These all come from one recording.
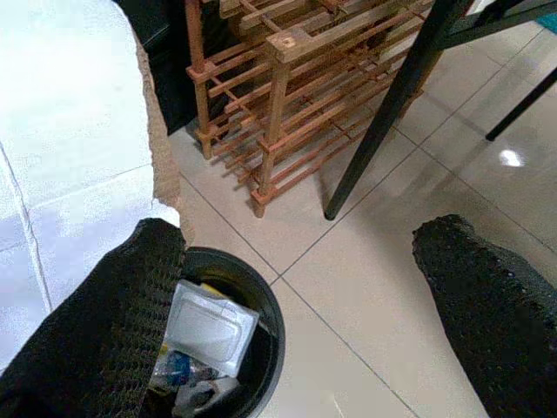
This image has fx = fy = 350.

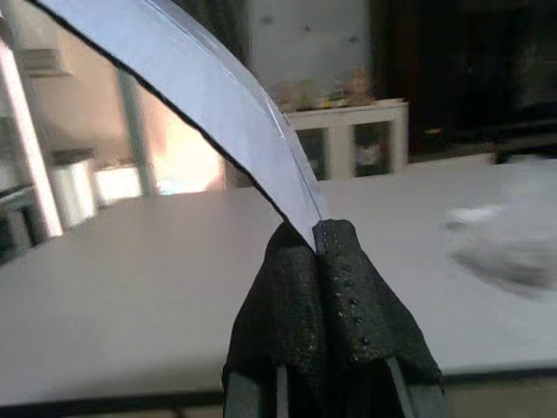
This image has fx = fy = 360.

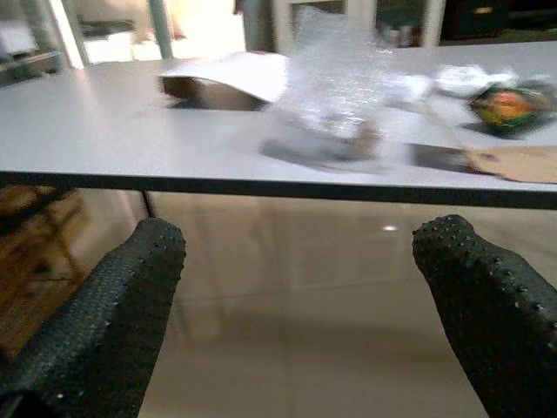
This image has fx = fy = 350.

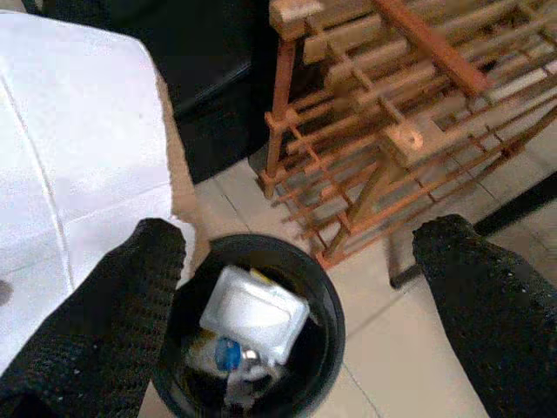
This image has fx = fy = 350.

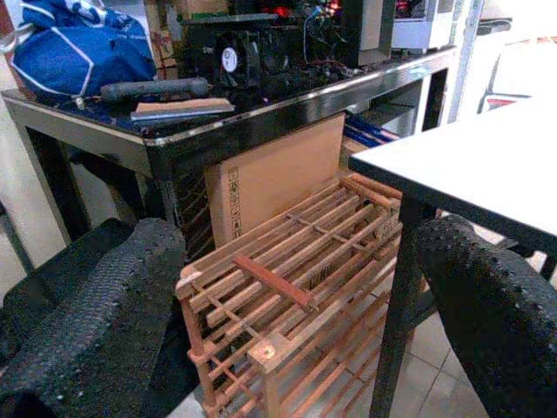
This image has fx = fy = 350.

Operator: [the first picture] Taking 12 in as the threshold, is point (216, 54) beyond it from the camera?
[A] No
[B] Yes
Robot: B
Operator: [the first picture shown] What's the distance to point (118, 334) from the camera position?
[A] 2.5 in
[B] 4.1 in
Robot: A
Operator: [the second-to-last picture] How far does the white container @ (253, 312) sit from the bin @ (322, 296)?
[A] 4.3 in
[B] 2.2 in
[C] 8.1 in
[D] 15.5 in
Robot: A
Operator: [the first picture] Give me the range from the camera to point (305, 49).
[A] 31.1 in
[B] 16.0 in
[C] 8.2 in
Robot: B
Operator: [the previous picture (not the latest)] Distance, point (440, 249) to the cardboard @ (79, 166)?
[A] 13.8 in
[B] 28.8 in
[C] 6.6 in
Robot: C
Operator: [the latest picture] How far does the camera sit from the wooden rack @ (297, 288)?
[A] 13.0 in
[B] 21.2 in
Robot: B
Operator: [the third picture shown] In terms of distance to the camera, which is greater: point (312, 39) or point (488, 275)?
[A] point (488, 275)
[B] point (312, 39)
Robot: B
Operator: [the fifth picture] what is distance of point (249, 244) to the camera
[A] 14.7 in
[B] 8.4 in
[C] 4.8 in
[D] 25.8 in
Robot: D
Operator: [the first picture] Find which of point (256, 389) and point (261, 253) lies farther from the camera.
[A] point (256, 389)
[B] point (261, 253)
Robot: B
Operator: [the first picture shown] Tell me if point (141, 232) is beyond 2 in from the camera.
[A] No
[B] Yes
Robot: B
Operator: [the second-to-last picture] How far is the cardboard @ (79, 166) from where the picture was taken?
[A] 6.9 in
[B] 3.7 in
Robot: A
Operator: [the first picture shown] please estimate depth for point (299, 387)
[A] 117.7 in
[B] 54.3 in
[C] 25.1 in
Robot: C
